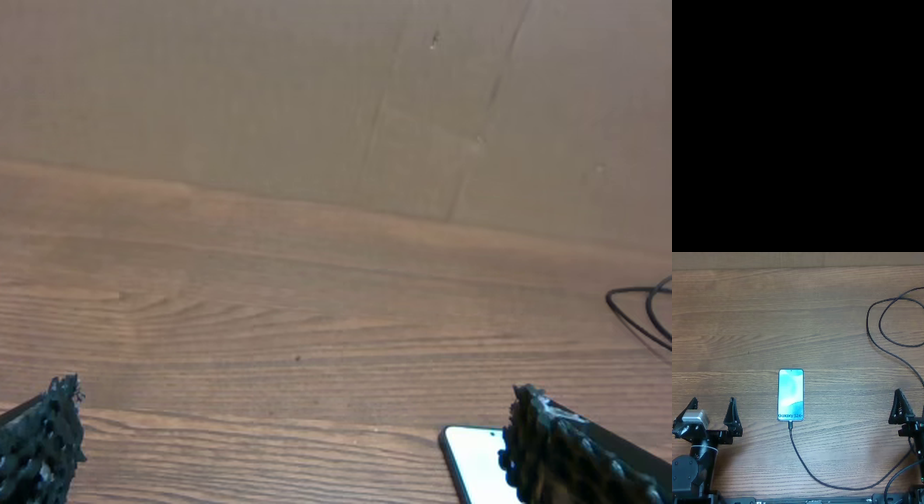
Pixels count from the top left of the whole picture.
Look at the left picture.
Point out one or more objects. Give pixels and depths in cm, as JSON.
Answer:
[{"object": "brown cardboard wall", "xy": [298, 98], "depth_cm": 56.8}]

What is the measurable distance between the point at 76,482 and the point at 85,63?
0.470m

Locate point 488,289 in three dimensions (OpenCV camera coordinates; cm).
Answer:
(17.1, 4.2, 52.8)

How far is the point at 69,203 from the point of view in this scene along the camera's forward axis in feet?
1.579

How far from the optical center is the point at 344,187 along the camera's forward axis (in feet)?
2.080

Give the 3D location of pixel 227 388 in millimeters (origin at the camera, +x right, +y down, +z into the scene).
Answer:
(-76, 96, 313)

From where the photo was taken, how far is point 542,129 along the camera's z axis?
0.639 metres

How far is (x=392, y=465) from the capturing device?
29.3 centimetres

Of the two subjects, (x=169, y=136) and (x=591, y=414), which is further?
(x=169, y=136)

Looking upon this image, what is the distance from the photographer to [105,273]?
1.285 feet

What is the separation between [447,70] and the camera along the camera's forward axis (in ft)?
1.911

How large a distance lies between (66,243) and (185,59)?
26.0 centimetres

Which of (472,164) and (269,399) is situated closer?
(269,399)

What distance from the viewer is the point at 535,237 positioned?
27.63 inches

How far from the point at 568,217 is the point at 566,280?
6.44 inches

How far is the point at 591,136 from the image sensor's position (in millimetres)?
655

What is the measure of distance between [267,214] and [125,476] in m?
0.369

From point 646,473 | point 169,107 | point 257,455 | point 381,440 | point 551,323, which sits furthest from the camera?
point 169,107
